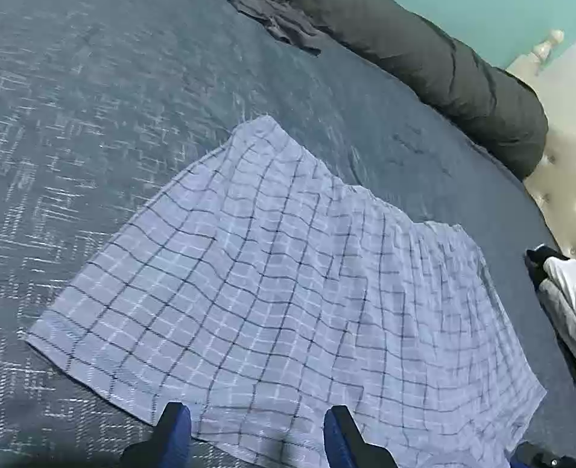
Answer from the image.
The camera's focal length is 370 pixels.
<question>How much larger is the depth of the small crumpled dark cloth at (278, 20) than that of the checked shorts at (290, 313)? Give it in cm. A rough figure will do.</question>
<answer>I'd say 37 cm.</answer>
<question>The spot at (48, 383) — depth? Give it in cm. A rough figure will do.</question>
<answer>About 11 cm.</answer>
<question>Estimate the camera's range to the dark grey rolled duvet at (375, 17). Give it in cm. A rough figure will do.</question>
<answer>Somewhere near 73 cm.</answer>
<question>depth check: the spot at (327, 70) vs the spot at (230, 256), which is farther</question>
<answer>The more distant is the spot at (327, 70).</answer>
